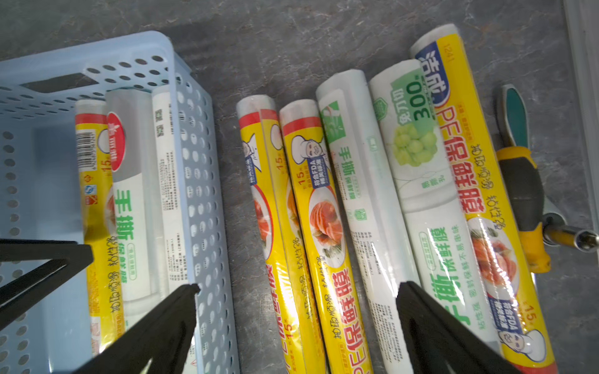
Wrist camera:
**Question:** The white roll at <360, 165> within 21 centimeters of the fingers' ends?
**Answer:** Yes

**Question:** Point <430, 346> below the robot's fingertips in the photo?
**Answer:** Yes

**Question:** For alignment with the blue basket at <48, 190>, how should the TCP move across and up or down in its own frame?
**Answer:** Left by 30.5 centimeters, down by 3.6 centimeters

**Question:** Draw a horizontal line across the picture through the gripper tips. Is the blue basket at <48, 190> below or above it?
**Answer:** Above

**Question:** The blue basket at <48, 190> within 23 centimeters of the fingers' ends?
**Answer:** No

